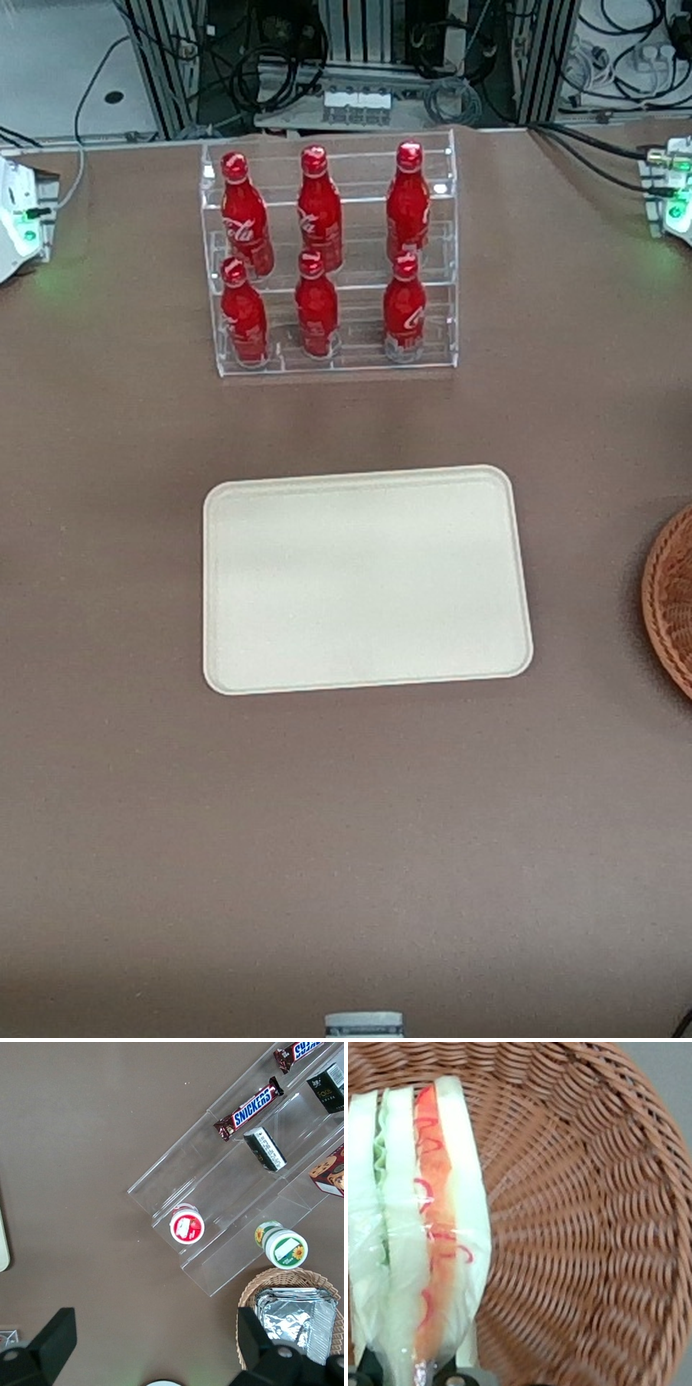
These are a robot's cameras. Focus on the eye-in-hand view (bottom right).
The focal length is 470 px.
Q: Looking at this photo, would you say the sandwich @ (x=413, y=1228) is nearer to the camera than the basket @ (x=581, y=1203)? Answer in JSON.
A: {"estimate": true}
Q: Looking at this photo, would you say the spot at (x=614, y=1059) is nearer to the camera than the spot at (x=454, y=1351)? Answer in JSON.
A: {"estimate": false}
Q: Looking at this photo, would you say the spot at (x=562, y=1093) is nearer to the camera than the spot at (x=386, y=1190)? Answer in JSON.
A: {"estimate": false}
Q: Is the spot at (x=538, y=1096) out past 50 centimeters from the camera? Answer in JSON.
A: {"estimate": false}
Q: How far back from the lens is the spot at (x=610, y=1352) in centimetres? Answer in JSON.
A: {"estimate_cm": 29.3}
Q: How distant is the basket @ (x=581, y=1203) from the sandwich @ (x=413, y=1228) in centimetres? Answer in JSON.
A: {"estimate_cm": 17.8}
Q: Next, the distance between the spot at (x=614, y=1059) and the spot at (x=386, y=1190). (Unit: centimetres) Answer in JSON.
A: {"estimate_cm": 15.9}
